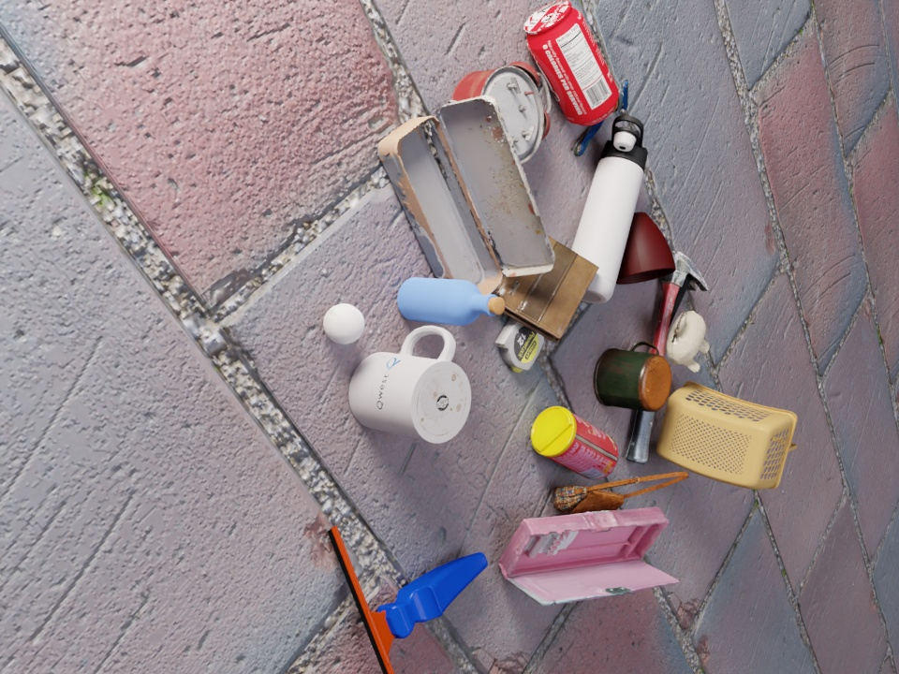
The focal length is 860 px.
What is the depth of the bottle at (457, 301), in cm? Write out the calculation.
Opposite edges: (396, 299), (504, 304)
Real size ≈ 11.3 cm
Size in pixels = √((504 − 396)² + (304 − 299)²) = 108 px
Distance = focal length × real size / size in pixels = 860 × 11.3 / 108 = 90.0 cm
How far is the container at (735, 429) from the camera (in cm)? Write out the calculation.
Opposite edges: (665, 411), (792, 449)
Real size ≈ 20.5 cm
Size in pixels = √((792 − 665)² + (449 − 411)²) = 133 px
Distance = focal length × real size / size in pixels = 860 × 20.5 / 133 = 132.6 cm
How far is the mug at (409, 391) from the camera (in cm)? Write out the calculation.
Opposite edges: (348, 390), (471, 390)
Real size ≈ 12.8 cm
Size in pixels = 471 − 348 = 123 px
Distance = focal length × real size / size in pixels = 860 × 12.8 / 123 = 89.5 cm
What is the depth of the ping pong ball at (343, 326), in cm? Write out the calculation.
Opposite edges: (322, 323), (365, 323)
Real size ≈ 4.3 cm
Size in pixels = 365 − 322 = 43 px
Distance = focal length × real size / size in pixels = 860 × 4.3 / 43 = 86.0 cm
